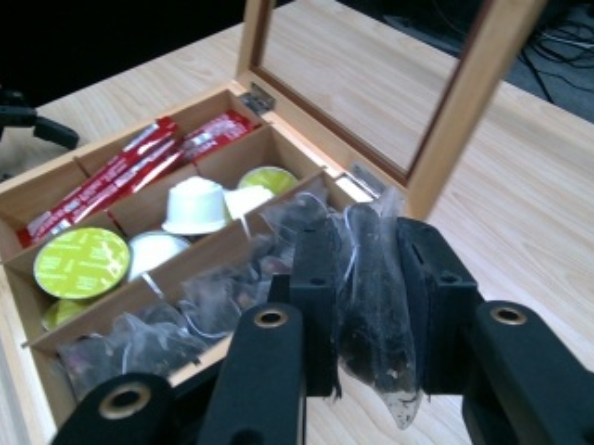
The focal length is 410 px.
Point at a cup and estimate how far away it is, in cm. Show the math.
Position in the image: (195, 204)
Opposite edges: (167, 205), (223, 205)
Size in pixels = 223 - 167 = 56 px
Physical size ≈ 3.9 cm
Depth = focal length × physical size / size in pixels = 410 × 3.9 / 56 = 28.6 cm
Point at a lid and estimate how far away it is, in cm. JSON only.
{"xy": [398, 97], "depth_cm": 26.3}
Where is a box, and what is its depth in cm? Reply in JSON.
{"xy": [331, 151], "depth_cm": 29.7}
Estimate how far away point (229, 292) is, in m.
0.253
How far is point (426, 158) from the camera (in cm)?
24.2
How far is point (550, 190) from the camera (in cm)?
36.6
